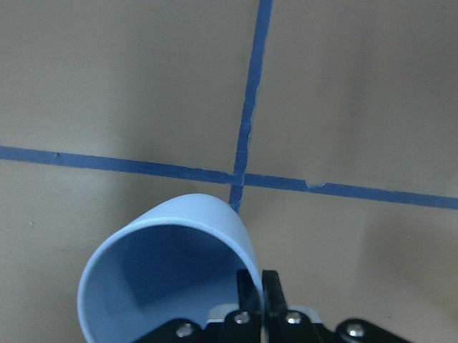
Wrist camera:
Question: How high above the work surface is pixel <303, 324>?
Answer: Its height is 6.8 inches.

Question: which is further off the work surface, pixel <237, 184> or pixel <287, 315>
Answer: Pixel <287, 315> is higher.

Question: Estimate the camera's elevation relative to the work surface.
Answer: The camera is at 10.7 inches.

